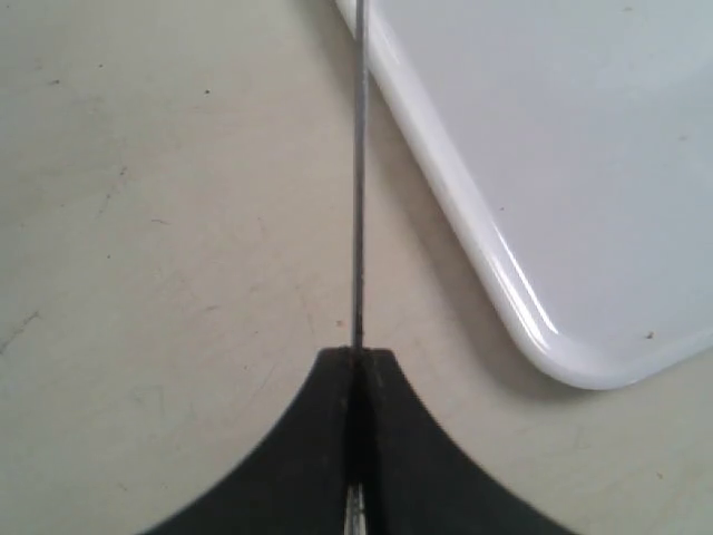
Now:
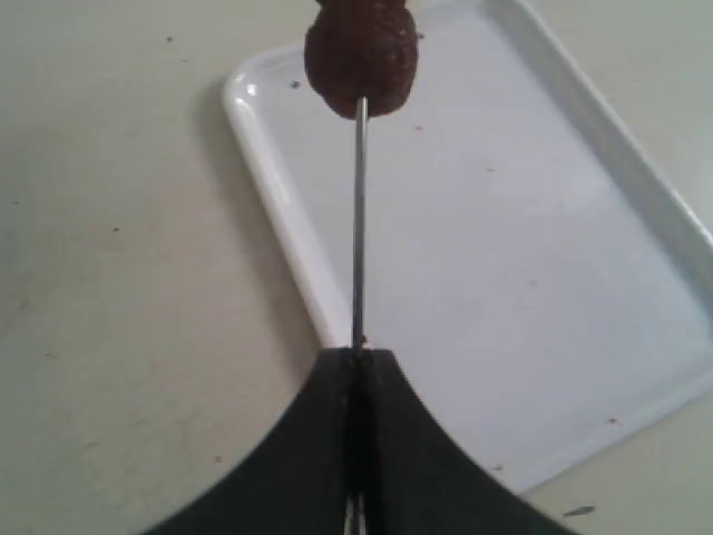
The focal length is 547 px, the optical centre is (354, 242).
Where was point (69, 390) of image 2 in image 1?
[181, 255]
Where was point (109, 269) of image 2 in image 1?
[207, 132]
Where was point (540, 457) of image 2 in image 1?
[697, 323]
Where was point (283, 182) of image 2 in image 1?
[387, 29]
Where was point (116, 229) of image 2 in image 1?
[209, 89]
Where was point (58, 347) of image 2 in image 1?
[164, 212]
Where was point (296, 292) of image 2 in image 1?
[409, 152]
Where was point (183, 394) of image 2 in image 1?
[296, 258]
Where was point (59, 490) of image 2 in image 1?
[181, 352]
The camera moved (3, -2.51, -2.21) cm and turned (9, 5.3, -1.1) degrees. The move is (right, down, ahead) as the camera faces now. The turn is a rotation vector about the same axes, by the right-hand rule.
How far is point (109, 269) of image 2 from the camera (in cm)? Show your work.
Match in image 1: (207, 132)
Lens distortion: small
Without the rotation = (207, 132) rotated by (-9, -5.3, 1.1) degrees = (156, 214)
Disparity in y = 214 - 269 = -55 px
Pixels from centre = 214 - 242 = -28 px
Depth = (focal length * move down - pixels from centre * move ahead) / disparity = (547 * (-2.51) - (-28) * (-2.21)) / (-55) = (-1372.97 - 61.88) / (-55) = -1434.85 / (-55) = 26.1 cm
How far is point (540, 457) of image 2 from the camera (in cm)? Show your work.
Match in image 1: (697, 323)
Lens distortion: small
Without the rotation = (697, 323) rotated by (-9, -5.3, 1.1) degrees = (639, 413)
Disparity in x = 639 - 540 = 99 px
Pixels from centre = 639 - 354 = 285 px
Depth = (focal length * move right - pixels from centre * move ahead) / disparity = (547 * 3 - 285 * (-2.21)) / 99 = (1641 - (-629.85)) / 99 = 2270.85 / 99 = 22.9 cm
